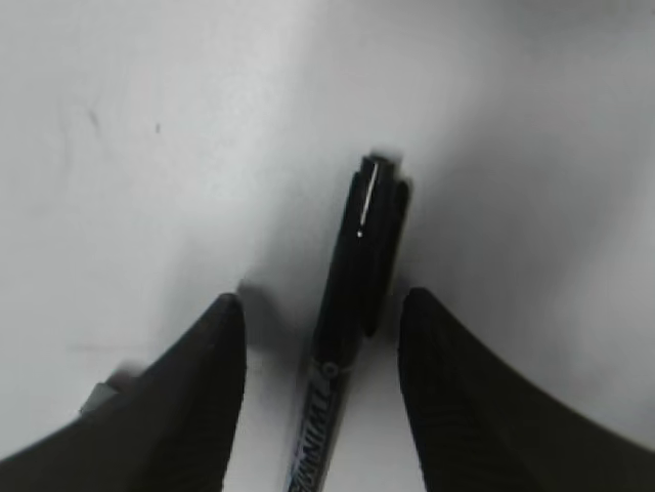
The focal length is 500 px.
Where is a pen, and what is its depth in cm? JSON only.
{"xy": [360, 267], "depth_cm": 11.0}
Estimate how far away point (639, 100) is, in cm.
10.1
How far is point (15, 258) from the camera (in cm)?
12.0
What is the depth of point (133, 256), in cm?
11.8
